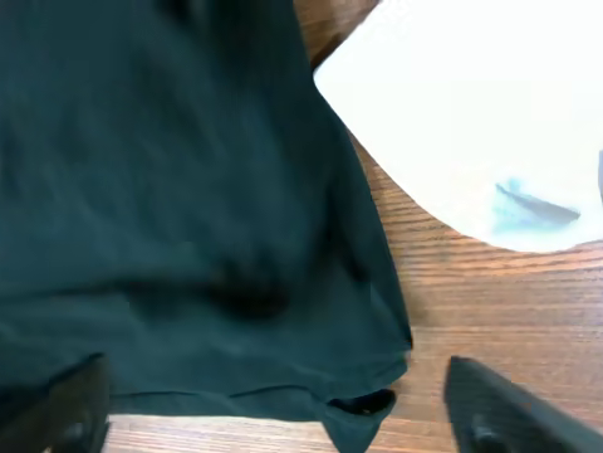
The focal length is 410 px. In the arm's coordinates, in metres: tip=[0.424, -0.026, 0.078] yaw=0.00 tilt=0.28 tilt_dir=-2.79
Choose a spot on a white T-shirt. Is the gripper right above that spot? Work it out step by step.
White T-shirt: pixel (516, 113)
Spot straight below the gripper: (342, 208)
Error right in the picture ≈ 0.053 m
Error up in the picture ≈ 0.044 m
Picture right, in the arm's axes = (cos(yaw), sin(yaw)) = (cos(0.00), sin(0.00)) = (1.000, 0.000)
Picture up, in the arm's axes = (-sin(yaw), cos(yaw)) = (0.000, 1.000)
Move = error right × picture right + error up × picture up = 0.053 × (1.000, 0.000) + 0.044 × (0.000, 1.000) = (0.053, 0.044) m
Target = tip + move = (0.424, -0.026) + (0.053, 0.044) = (0.477, 0.018) m
Length of the move = √(0.053² + 0.044²) = 0.069 m
Lined up (within 0.02 m)? 0.069 ≥ 0.02, so no
